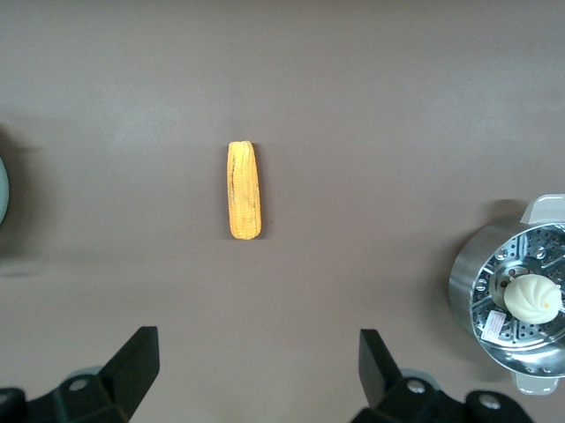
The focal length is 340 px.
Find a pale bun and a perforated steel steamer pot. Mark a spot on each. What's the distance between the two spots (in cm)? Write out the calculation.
Pale bun: pixel (527, 297), depth ≈ 53.0 cm
Perforated steel steamer pot: pixel (468, 292), depth ≈ 50.1 cm
Offset across the image ≈ 11.0 cm
Depth offset = 53.0 - 50.1 = 2.9 cm
Total distance = sqrt(offset across the image^2 + depth offset^2) = sqrt(11.0^2 + 2.9^2) = 11.4 cm
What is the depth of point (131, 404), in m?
0.121
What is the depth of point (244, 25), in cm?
53.0
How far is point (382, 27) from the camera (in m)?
0.522
